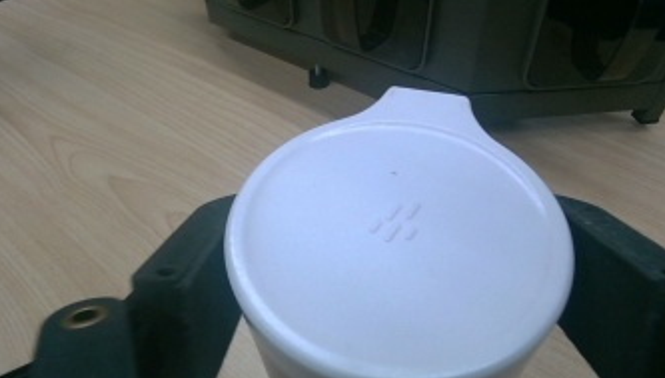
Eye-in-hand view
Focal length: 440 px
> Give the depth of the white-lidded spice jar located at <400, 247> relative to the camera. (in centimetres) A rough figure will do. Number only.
7
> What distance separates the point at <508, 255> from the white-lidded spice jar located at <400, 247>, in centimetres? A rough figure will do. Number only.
2
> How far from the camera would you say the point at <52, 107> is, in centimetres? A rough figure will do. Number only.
36
